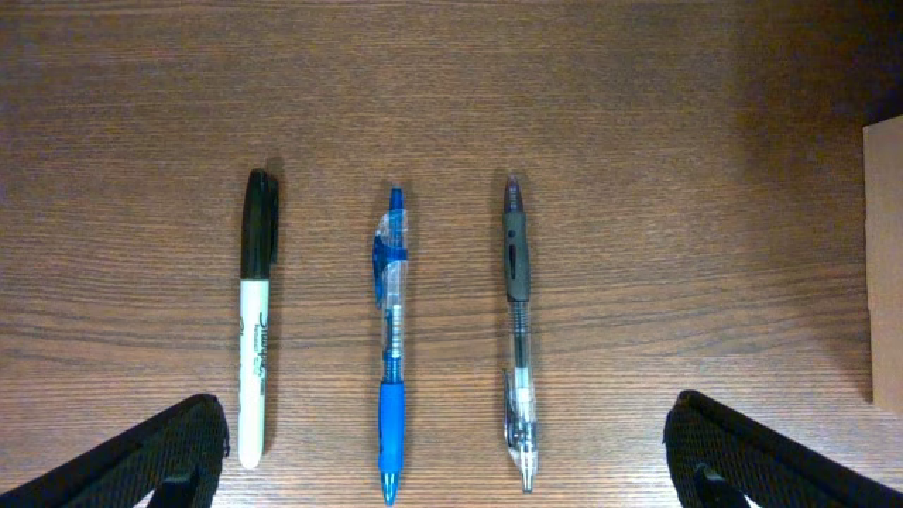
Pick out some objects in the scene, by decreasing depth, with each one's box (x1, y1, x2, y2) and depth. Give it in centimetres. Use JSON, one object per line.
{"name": "blue pen", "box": [372, 188, 408, 507], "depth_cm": 20.7}
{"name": "black pen", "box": [504, 175, 538, 494], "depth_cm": 20.7}

